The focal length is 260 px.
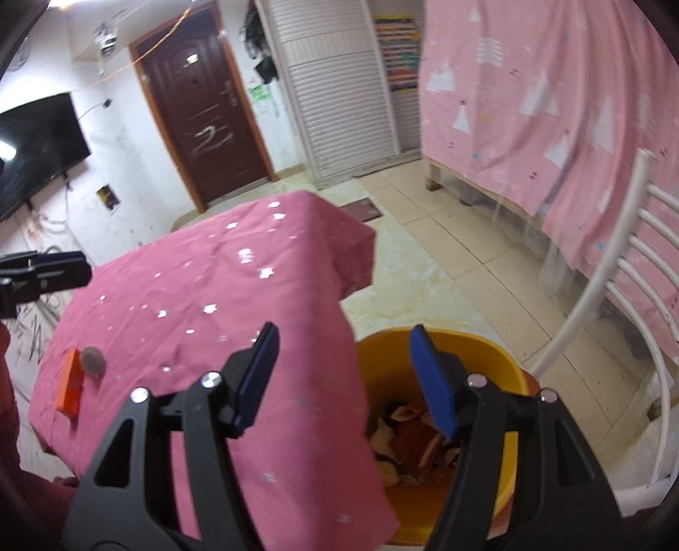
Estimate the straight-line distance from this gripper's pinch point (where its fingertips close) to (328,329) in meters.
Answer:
0.080

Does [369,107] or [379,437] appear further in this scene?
[369,107]

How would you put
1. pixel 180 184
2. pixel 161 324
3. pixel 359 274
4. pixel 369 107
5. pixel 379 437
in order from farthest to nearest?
pixel 180 184, pixel 369 107, pixel 359 274, pixel 379 437, pixel 161 324

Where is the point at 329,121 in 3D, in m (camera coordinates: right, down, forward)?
(-0.112, -1.080, 1.727)

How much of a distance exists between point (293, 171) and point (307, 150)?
2.256 feet

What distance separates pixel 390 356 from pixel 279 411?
0.638 ft

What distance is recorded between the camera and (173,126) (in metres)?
1.798

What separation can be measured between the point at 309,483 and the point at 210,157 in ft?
8.763

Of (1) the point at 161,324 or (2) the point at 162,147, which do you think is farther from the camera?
(2) the point at 162,147

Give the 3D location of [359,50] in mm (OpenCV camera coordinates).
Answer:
(110, -1582, 1417)

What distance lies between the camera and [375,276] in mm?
1242

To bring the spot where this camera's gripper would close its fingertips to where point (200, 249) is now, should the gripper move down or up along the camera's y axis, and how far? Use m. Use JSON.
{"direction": "up", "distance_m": 0.059}

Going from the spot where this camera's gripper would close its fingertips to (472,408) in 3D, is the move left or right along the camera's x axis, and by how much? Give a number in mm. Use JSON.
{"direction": "right", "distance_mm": 39}

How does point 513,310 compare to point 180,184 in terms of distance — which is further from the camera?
point 180,184

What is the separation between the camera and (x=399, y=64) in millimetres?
1581

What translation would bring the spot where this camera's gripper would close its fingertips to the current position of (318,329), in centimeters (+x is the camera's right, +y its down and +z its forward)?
(-2.0, 1.0, 6.4)

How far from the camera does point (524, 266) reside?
1.050 metres

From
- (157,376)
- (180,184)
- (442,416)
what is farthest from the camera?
(180,184)

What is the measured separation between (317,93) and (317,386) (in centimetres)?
193.5

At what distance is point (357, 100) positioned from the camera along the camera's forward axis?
167.7 centimetres

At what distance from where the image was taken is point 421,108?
1329mm

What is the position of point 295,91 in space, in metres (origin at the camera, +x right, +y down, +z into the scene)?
(-0.342, -1.231, 1.505)

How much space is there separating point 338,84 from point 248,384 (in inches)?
79.38

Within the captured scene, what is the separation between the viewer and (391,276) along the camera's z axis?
1222 mm

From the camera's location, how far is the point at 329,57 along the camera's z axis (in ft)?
4.622

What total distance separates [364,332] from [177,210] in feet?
7.726

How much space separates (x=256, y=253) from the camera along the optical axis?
261 mm
